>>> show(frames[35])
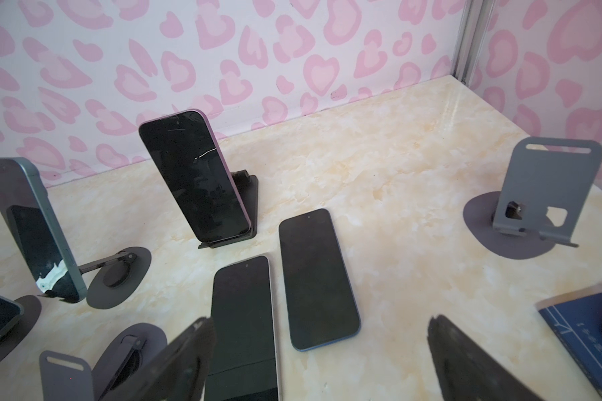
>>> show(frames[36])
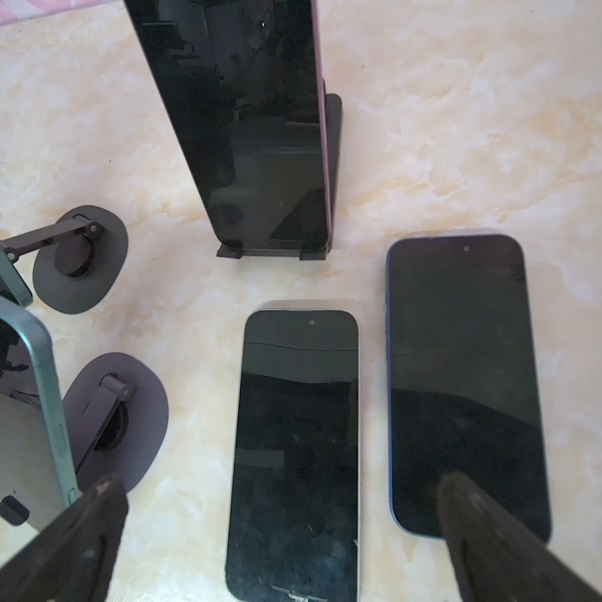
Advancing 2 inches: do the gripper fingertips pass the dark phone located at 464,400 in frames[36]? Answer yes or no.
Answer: no
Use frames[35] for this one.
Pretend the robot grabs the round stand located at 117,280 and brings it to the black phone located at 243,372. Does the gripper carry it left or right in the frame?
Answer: right
